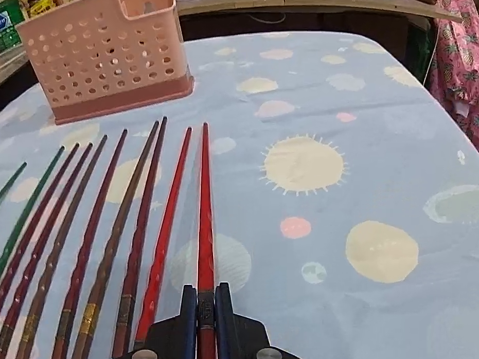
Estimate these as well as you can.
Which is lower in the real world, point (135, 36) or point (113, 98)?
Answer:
Point (113, 98).
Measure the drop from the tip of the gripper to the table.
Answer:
About 3.7 centimetres.
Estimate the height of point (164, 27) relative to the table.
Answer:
About 8.4 centimetres.
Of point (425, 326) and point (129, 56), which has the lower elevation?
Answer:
Point (425, 326).
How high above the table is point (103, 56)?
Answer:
About 7.0 centimetres.
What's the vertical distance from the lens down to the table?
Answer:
About 15.5 centimetres.
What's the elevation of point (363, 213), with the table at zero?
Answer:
About 0.0 centimetres.
